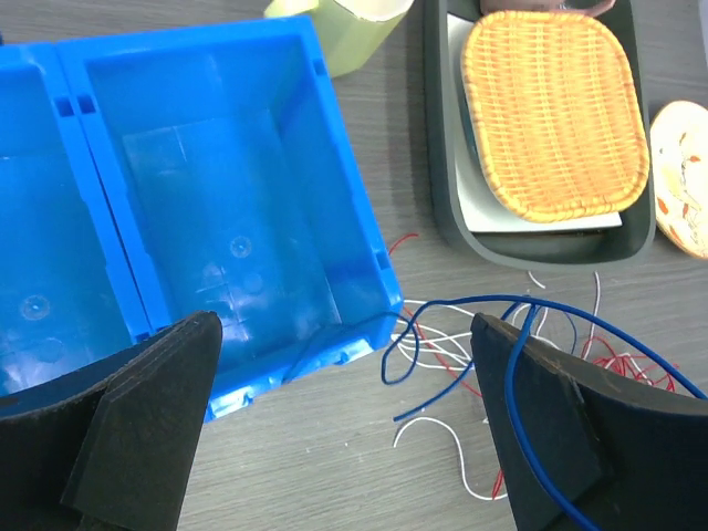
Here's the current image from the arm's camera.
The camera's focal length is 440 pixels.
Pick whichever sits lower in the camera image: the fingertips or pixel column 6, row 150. the fingertips
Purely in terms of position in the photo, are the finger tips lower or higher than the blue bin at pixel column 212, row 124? lower
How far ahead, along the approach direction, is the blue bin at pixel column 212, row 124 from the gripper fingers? 24.5 centimeters
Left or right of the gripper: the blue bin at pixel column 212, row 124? left
